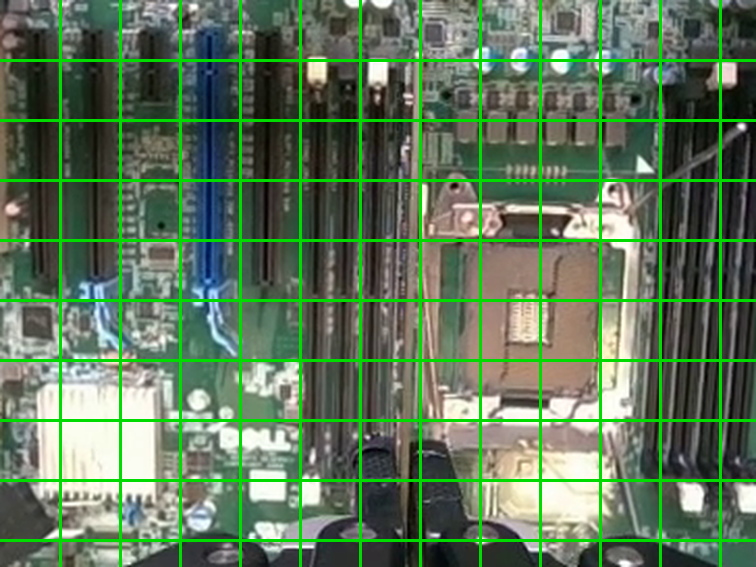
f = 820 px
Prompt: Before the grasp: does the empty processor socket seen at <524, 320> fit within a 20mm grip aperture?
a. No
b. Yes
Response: a.

